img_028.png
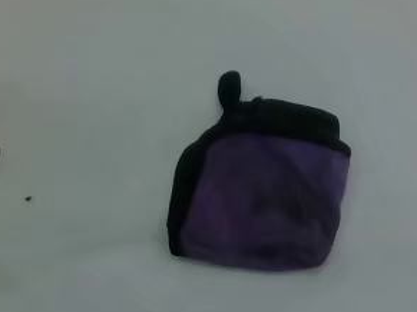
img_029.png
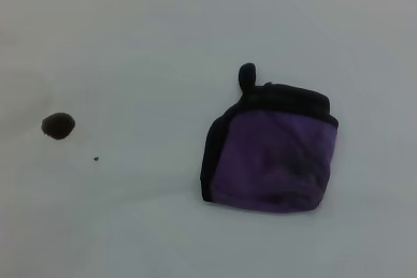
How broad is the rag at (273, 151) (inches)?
Around 4.4 inches
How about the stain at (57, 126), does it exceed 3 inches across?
No
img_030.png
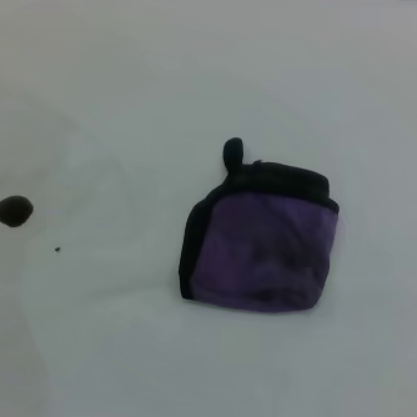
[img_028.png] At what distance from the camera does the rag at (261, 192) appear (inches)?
Around 22.1 inches
